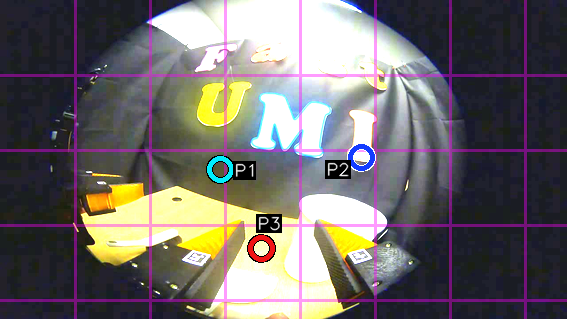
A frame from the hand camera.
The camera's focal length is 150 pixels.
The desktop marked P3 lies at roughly 390mm from the camera.
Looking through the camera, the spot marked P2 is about 622mm away.
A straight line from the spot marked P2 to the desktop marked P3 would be 620mm long.
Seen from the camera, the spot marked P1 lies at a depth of 664mm.
